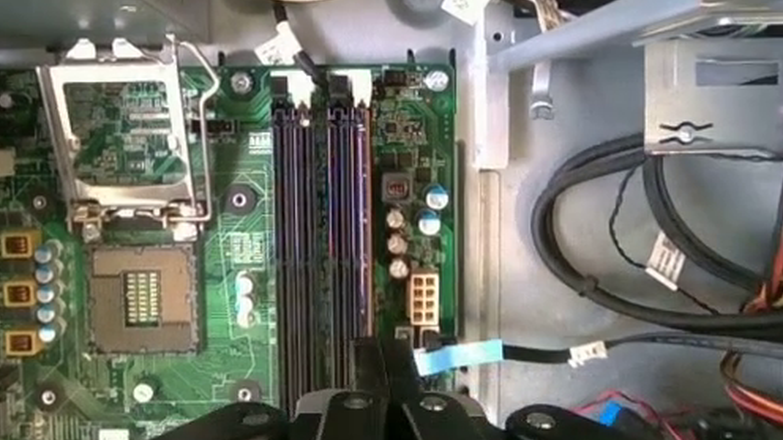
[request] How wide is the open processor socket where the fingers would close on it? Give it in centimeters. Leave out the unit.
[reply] 4.0
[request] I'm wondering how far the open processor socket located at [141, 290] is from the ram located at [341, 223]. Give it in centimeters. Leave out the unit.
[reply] 8.0
